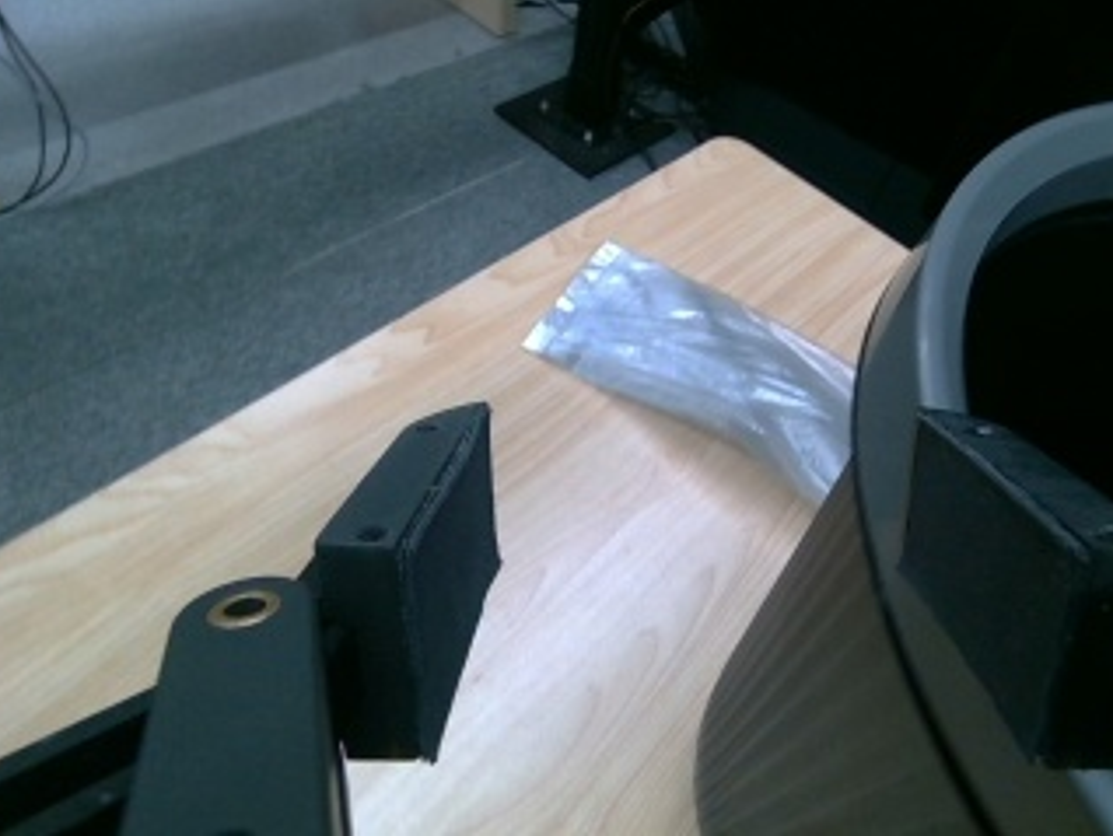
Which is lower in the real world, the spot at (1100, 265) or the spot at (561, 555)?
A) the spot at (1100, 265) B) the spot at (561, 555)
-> B
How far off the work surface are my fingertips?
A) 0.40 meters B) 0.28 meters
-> B
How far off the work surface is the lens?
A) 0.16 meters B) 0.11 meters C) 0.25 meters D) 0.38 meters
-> D
